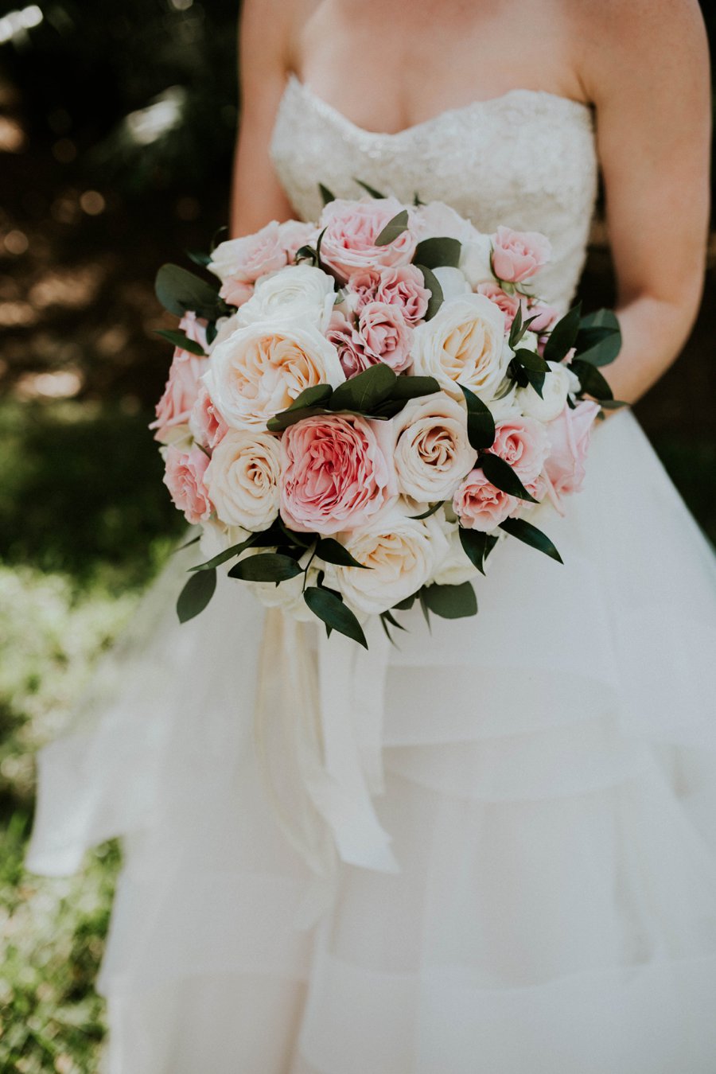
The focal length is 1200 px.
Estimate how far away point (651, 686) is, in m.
1.064
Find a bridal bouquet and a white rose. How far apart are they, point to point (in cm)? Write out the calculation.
Bridal bouquet: pixel (374, 407), depth ≈ 89.6 cm
White rose: pixel (269, 371), depth ≈ 88.6 cm
Offset across the image ≈ 8.2 cm
Depth offset = 89.6 − 88.6 = 1.0 cm
Distance = √(offset across the image² + depth offset²) = √(8.2² + 1.0²) = 8.3 cm
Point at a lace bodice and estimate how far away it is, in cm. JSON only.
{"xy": [457, 165], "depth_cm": 112.3}
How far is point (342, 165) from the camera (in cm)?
118.0
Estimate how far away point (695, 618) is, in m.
1.116
